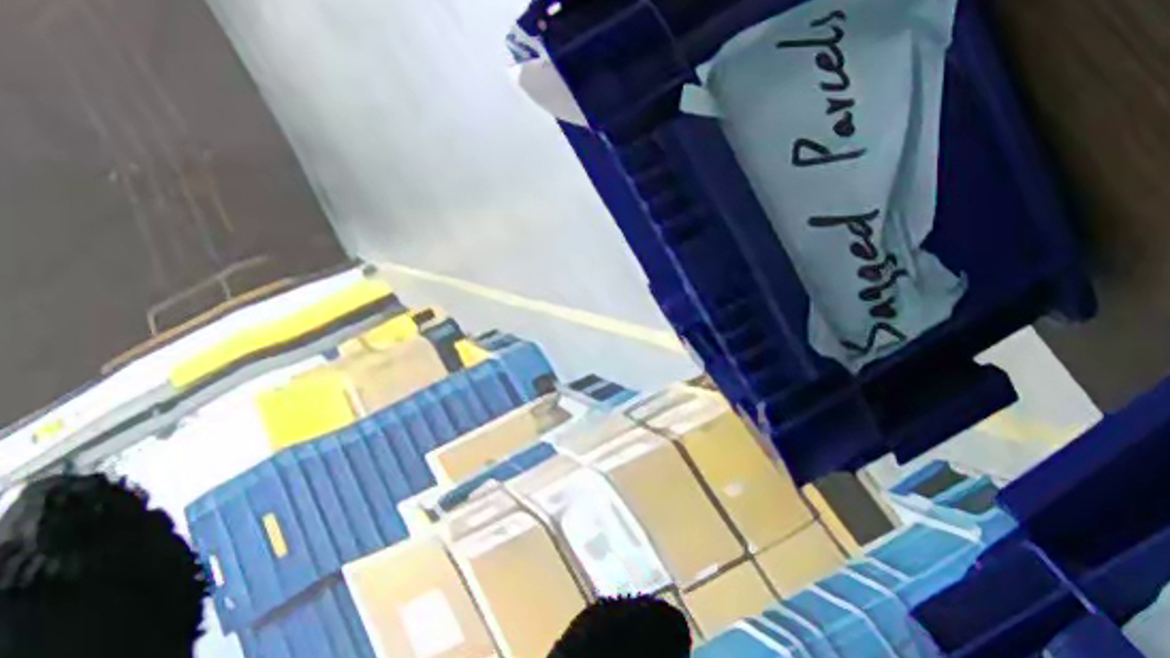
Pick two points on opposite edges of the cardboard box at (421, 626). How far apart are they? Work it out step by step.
True size ~ 5.4 cm
Edges: (377, 649), (472, 602)
Size in pixels = sqrt((472 - 377)**2 + (649 - 602)**2) = 106 px
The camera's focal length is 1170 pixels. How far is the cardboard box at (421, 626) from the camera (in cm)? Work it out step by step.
Distance from the camera = focal length * true size / size in pixels = 1170 * 5.4 / 106 = 59.6 cm
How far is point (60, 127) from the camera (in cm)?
85.0
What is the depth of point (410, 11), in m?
0.852
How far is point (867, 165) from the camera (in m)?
0.417
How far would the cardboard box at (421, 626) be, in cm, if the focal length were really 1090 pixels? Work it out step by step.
Distance from the camera = focal length * true size / size in pixels = 1090 * 5.4 / 106 = 55.5 cm
